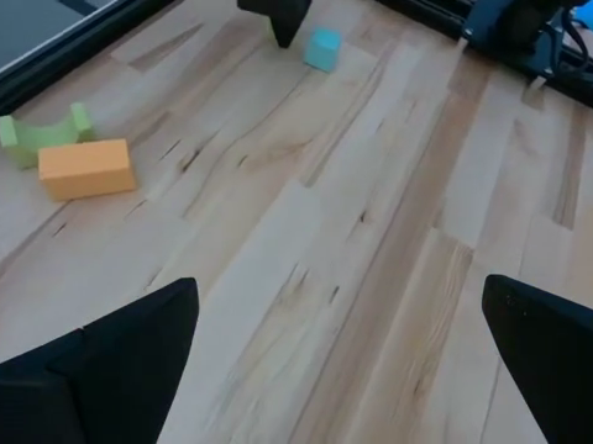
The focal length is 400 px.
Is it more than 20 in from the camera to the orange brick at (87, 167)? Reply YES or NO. NO
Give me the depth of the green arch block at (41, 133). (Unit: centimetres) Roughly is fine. 34 cm
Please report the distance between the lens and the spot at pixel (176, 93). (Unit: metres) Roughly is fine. 0.39 m
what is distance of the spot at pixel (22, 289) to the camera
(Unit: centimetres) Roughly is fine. 27 cm
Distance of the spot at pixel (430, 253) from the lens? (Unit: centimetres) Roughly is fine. 35 cm
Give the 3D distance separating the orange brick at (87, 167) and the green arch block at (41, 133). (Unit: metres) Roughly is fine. 0.08 m
